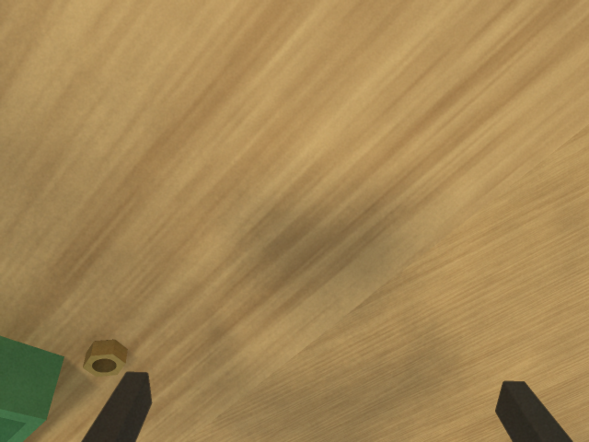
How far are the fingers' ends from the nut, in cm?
12.5
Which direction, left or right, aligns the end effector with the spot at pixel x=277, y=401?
left
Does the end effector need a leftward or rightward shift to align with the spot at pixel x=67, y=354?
left
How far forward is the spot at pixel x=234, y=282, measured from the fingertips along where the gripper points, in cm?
8.2
